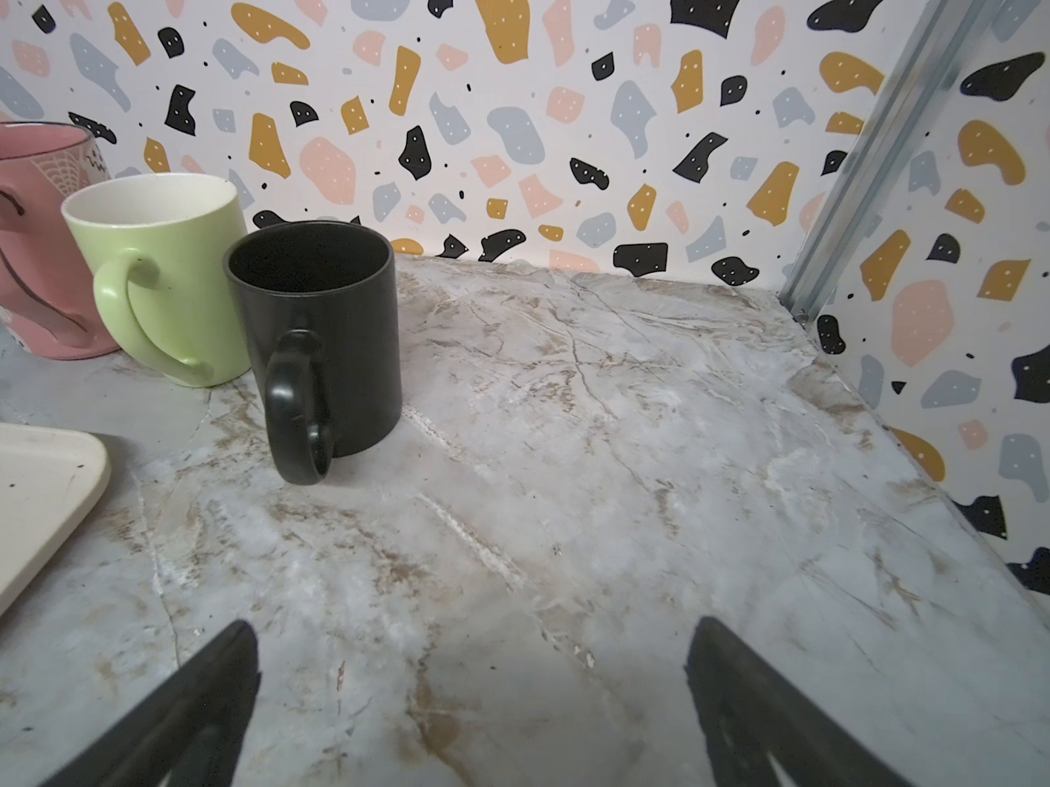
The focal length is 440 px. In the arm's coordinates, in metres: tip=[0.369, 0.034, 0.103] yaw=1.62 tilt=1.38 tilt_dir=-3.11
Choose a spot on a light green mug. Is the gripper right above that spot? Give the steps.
Light green mug: at (153, 227)
Where the gripper would land: (452, 774)
Gap right in the picture ≈ -0.155 m
Gap up in the picture ≈ 0.175 m
Picture right, in the arm's axes = (cos(yaw), sin(yaw)) = (cos(1.62), sin(1.62)) = (-0.049, 0.999)
Picture up, in the arm's axes = (-sin(yaw), cos(yaw)) = (-0.999, -0.049)
Move = gap right × picture right + gap up × picture up = -0.155 × (-0.049, 0.999) + 0.175 × (-0.999, -0.049) = (-0.167, -0.163) m
New position = tip + move = (0.369, 0.034) + (-0.167, -0.163) = (0.202, -0.129) m
Length of the move = √((-0.167)² + (-0.163)²) = 0.233 m
Lined up (within 0.02 m)? 0.233 ≥ 0.02, so no
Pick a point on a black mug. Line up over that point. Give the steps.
Black mug: at (311, 274)
Where the gripper would land: (452, 774)
Gap right in the picture ≈ -0.091 m
Gap up in the picture ≈ 0.202 m
Picture right, in the arm's axes = (cos(yaw), sin(yaw)) = (cos(1.62), sin(1.62)) = (-0.049, 0.999)
Picture up, in the arm's axes = (-sin(yaw), cos(yaw)) = (-0.999, -0.049)
Move = gap right × picture right + gap up × picture up = -0.091 × (-0.049, 0.999) + 0.202 × (-0.999, -0.049) = (-0.197, -0.101) m
New position = tip + move = (0.369, 0.034) + (-0.197, -0.101) = (0.172, -0.067) m
Length of the move = √((-0.197)² + (-0.101)²) = 0.221 m
Lined up already (within 0.02 m)? 0.221 ≥ 0.02, so no
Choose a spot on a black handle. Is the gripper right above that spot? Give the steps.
Black handle: at (298, 419)
Where the gripper would land: (452, 774)
Gap right in the picture ≈ -0.068 m
Gap up in the picture ≈ 0.092 m
Picture right, in the arm's axes = (cos(yaw), sin(yaw)) = (cos(1.62), sin(1.62)) = (-0.049, 0.999)
Picture up, in the arm's axes = (-sin(yaw), cos(yaw)) = (-0.999, -0.049)
Move = gap right × picture right + gap up × picture up = -0.068 × (-0.049, 0.999) + 0.092 × (-0.999, -0.049) = (-0.089, -0.072) m
New position = tip + move = (0.369, 0.034) + (-0.089, -0.072) = (0.280, -0.038) m
Length of the move = √((-0.089)² + (-0.072)²) = 0.114 m
Lined up (within 0.02 m)? 0.114 ≥ 0.02, so no
